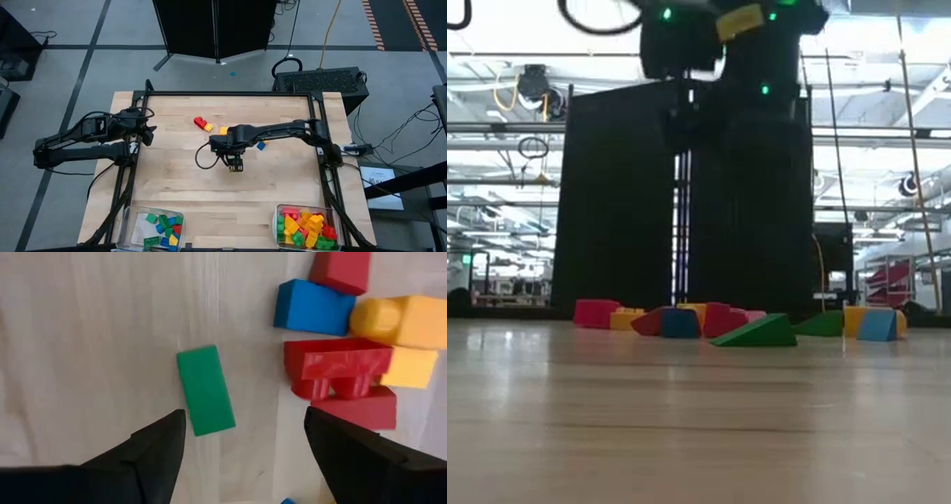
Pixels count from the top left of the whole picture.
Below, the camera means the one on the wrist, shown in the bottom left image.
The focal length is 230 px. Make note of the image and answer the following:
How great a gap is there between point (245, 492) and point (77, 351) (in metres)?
0.18

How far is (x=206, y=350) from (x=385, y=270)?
14.6 cm

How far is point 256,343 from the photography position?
0.554ft

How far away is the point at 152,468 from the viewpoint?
0.07 metres

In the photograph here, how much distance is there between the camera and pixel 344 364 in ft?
0.48

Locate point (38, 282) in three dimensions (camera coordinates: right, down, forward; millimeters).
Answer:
(-118, -61, 142)

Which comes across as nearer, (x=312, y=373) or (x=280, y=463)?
(x=312, y=373)

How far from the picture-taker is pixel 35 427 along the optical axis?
16.5 centimetres

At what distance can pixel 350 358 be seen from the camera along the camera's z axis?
0.478 ft

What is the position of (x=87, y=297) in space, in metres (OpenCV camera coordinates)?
(-0.090, -0.054, 0.148)

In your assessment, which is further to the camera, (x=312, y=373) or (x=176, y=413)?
(x=312, y=373)

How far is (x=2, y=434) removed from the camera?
163mm

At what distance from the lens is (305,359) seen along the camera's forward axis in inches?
5.61

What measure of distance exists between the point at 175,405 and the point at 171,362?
0.111ft

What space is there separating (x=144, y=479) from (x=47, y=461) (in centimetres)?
16.1

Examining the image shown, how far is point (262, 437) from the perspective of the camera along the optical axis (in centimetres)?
19.0

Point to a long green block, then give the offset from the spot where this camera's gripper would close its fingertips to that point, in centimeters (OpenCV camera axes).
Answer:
(204, 389), offset (-2.3, -1.1, 4.3)
